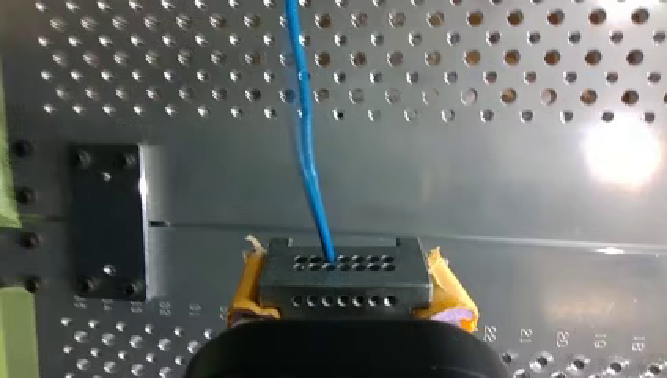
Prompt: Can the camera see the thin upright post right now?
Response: no

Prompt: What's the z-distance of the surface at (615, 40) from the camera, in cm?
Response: I'd estimate 24.0 cm.

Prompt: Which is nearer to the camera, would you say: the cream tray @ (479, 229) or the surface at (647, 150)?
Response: I'd need a view that shows the cream tray, and this one doesn't.

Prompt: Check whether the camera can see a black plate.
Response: yes

